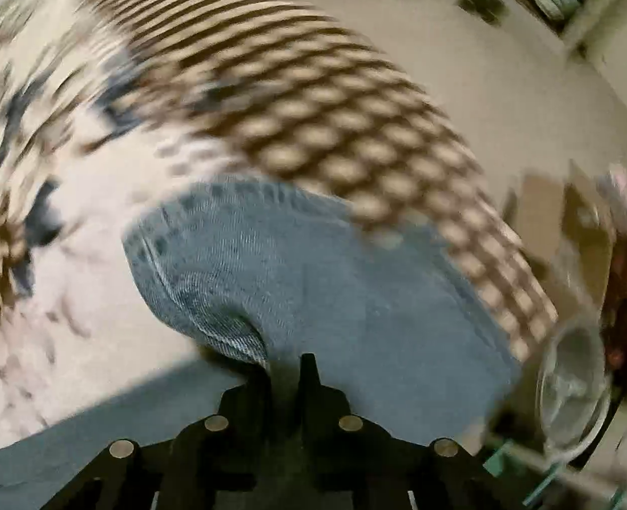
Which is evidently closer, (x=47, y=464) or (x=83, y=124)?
(x=47, y=464)

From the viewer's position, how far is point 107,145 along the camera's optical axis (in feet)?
0.584

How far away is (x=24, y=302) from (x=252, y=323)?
18.6 centimetres

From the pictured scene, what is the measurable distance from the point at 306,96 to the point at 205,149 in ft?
0.260

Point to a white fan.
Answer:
(572,384)

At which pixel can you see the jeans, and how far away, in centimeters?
(336,294), 15.1 centimeters

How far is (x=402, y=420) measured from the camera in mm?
137

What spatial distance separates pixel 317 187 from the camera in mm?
177

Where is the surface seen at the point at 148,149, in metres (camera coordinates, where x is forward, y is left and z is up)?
(0.178, 0.109, 0.074)

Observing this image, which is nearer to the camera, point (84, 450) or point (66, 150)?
point (84, 450)

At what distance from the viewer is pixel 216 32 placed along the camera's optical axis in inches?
8.03

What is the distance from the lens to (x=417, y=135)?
0.204m

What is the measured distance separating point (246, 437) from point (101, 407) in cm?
14.3

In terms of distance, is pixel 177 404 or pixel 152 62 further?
pixel 152 62

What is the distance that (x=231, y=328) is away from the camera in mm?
124

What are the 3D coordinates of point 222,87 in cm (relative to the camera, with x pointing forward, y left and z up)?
(19.2, 6.2, 12.3)

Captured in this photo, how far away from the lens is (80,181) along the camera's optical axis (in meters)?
0.171

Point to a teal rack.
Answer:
[552, 485]

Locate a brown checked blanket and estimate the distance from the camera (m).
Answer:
(336, 143), 0.189 m

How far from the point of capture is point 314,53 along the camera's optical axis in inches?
8.22

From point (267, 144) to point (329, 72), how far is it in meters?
0.084
